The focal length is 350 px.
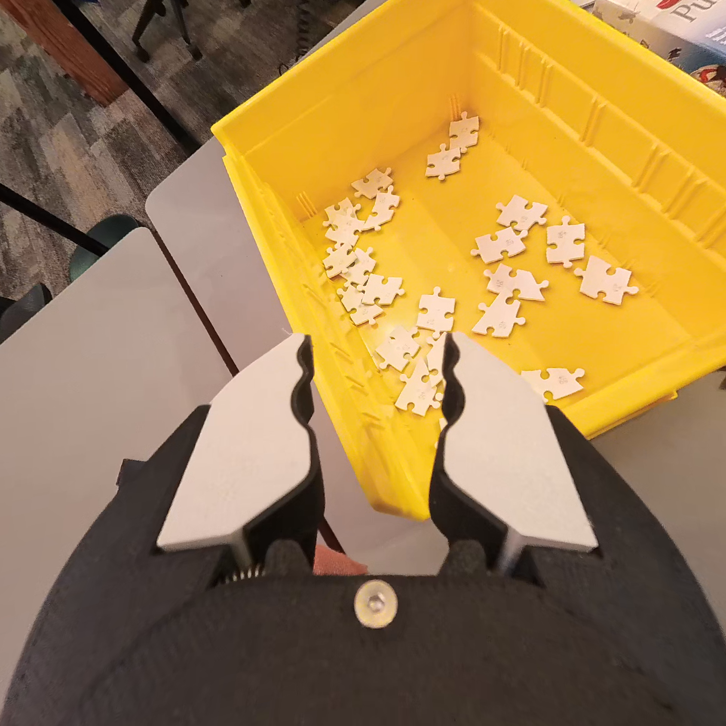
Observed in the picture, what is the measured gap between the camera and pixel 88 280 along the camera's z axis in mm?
438

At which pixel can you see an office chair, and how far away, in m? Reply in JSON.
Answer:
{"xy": [180, 0], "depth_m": 1.889}

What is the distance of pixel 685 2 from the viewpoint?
0.215 m

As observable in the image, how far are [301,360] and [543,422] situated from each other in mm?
71

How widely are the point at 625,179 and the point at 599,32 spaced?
0.074m

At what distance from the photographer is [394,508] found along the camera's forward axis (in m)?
0.151

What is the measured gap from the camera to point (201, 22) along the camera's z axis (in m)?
1.948

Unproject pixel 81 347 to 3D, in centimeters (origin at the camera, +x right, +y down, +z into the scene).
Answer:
(-31.2, -1.7, 40.3)

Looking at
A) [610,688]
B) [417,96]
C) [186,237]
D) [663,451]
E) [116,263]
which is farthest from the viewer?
[116,263]

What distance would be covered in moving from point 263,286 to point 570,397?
0.274 meters

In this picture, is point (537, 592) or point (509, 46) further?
point (509, 46)

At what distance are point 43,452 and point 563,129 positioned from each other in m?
0.540

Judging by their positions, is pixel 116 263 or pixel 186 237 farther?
pixel 116 263

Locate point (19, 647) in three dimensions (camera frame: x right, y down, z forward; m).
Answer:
(-0.292, 0.243, 0.310)

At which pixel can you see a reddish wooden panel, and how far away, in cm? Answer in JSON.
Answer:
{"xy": [47, 22], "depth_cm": 166.4}

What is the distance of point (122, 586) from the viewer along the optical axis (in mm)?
56

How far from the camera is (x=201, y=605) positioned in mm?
50

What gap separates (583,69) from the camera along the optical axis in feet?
0.625

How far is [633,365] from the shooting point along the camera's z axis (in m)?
0.209
